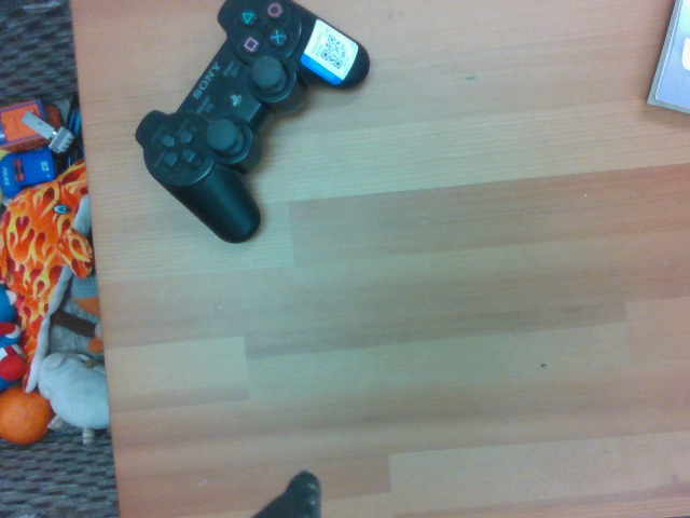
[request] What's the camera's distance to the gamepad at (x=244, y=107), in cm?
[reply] about 41.0 centimeters
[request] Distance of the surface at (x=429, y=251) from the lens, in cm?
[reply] about 43.5 centimeters
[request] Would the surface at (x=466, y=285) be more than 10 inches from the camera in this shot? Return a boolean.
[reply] true
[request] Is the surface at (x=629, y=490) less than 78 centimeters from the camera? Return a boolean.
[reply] true
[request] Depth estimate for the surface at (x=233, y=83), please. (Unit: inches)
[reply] about 16.2 inches
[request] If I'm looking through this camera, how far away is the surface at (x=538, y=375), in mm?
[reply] about 432 millimeters
